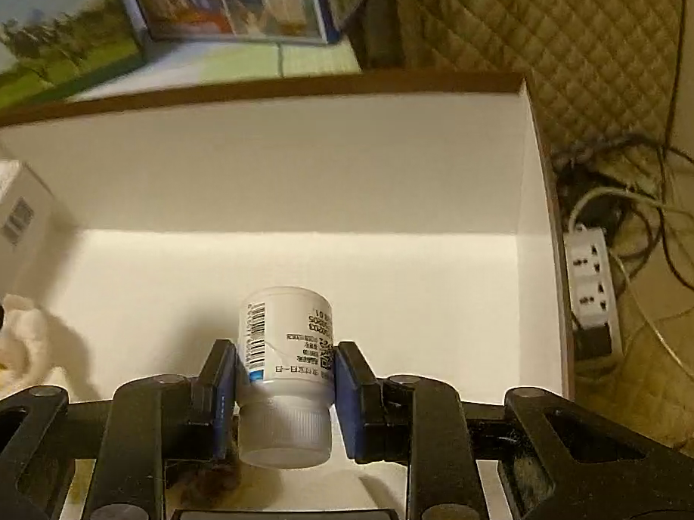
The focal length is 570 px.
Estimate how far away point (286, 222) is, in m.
0.354
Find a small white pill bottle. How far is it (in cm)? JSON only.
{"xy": [283, 391], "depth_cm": 12.6}
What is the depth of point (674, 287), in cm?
58.4
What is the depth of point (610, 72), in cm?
63.0
